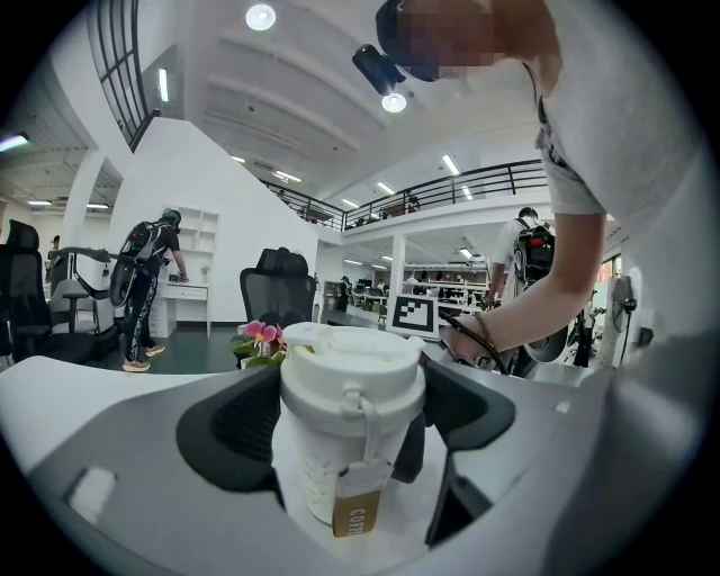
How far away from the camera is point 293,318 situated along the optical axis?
3.424ft

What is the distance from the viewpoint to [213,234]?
2185mm

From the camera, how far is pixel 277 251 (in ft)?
3.392

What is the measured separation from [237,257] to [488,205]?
456.4 cm

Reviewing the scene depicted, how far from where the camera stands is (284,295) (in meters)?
1.050

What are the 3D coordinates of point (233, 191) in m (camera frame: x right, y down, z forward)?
(-2.038, -1.555, 2.273)

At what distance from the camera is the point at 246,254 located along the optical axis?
2616mm

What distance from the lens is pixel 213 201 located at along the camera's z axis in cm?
207.7

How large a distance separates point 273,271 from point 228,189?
2477mm

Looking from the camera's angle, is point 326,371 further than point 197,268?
No

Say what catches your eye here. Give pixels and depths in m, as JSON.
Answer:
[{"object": "white lidded drink cup", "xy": [350, 429], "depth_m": 0.055}]

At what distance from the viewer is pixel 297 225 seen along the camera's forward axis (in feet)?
10.563

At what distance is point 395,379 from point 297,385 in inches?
1.64

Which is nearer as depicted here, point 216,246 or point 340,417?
point 340,417

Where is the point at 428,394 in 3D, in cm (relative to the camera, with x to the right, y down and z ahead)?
(3.5, 5.4, 7.0)

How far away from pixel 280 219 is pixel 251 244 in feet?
2.390

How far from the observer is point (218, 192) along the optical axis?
2.110 metres
